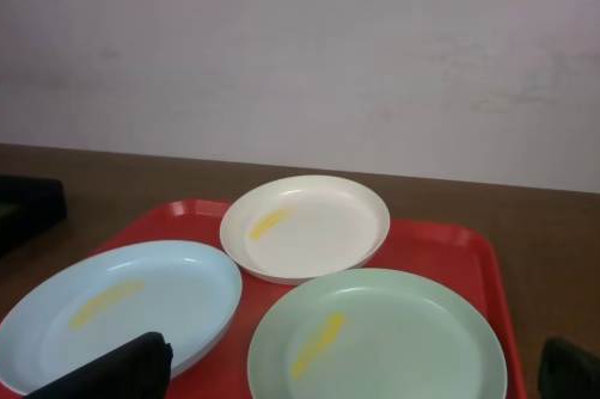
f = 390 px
[request] Is the blue plate near x=117, y=312 offset to the left relative to the end effector? True or false?
[reply] true
[request] In camera terms, the target is the green plate near x=379, y=350: what left/right, up/down and forward/back move should the white plate near x=305, y=226 make to get there? I need it in meters. Positive means right and up and forward.
[reply] (0.077, -0.094, -0.151)
[request] To end up at the tray near x=451, y=243, should the blue plate near x=117, y=312 be nudged left or right?
[reply] right
[request] Hey, if I nudge the gripper 0.57 metres forward, are the fingertips going to end up short of the tray near x=451, y=243? True or false?
[reply] false
[request] The white plate near x=305, y=226 remains still. In the picture, must the blue plate near x=117, y=312 travel down or up to get to it?
[reply] up
[request] Against the tray near x=451, y=243, is the green plate near x=379, y=350 down or up in the picture?
[reply] down
